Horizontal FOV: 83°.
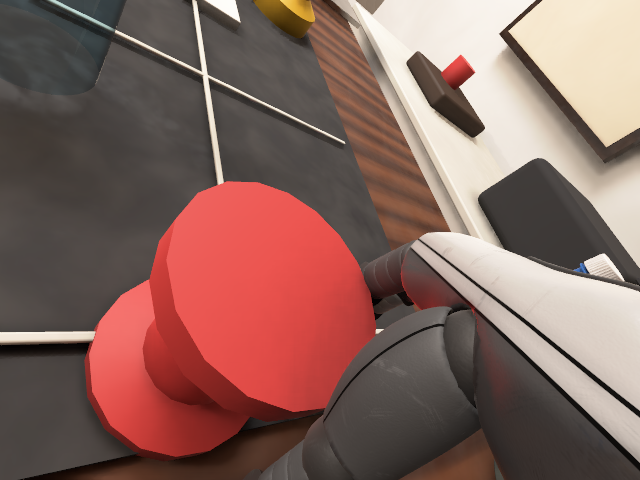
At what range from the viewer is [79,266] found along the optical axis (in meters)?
0.18

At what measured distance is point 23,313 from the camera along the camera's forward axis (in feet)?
0.51

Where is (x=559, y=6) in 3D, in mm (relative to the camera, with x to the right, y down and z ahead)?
(751, -732, 1132)

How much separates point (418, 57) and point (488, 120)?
1.477 ft

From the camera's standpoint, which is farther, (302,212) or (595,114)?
(595,114)

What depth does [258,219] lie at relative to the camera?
0.14 m

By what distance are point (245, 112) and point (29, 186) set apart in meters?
0.20

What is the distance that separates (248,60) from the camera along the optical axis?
40.5 cm

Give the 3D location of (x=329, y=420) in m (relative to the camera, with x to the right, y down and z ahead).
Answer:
(0.002, 0.046, 0.092)

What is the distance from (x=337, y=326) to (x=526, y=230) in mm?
684

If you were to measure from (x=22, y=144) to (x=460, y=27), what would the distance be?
1689mm

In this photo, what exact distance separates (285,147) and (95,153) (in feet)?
0.59

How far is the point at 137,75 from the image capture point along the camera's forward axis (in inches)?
10.84

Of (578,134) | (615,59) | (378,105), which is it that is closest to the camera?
(378,105)

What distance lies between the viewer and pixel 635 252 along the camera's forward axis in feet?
3.16

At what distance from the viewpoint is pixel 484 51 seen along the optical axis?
137.8cm

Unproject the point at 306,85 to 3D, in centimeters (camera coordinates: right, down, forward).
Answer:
(-1.8, -20.3, 47.4)

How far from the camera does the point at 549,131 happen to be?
45.87 inches

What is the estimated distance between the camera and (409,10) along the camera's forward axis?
1.70 meters

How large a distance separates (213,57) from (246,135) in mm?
101

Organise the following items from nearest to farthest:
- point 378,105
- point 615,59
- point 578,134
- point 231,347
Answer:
point 231,347
point 378,105
point 615,59
point 578,134

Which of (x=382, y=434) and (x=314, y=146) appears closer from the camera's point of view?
(x=382, y=434)

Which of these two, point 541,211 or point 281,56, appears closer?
point 281,56
